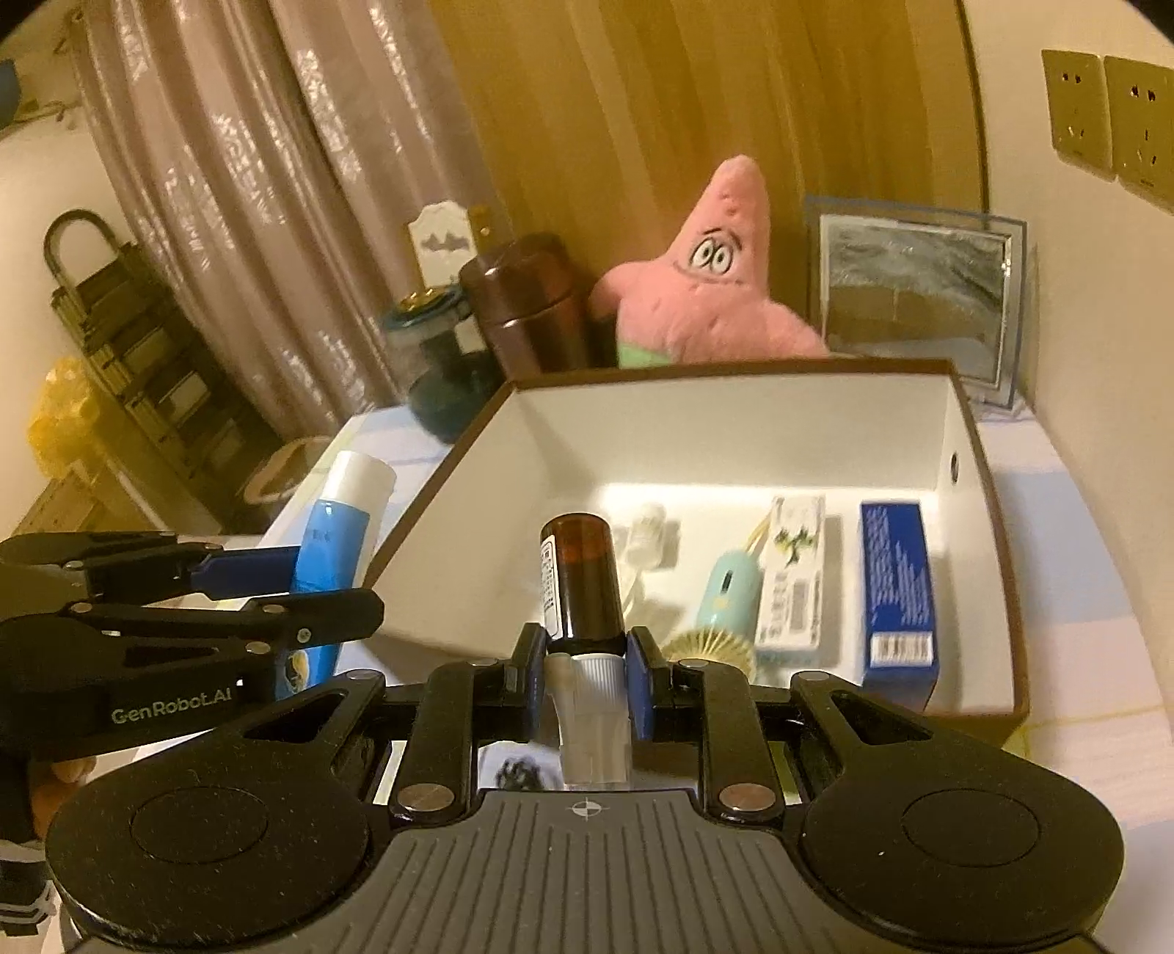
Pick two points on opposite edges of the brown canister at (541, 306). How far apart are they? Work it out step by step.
True span: about 10.6 cm
Opposite edges: (481, 332), (582, 290)
Span in the image = sqrt((582 - 481)^2 + (332 - 290)^2) = 109 px
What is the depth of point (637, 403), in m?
0.416
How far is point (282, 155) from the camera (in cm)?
119.6
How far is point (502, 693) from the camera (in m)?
0.097
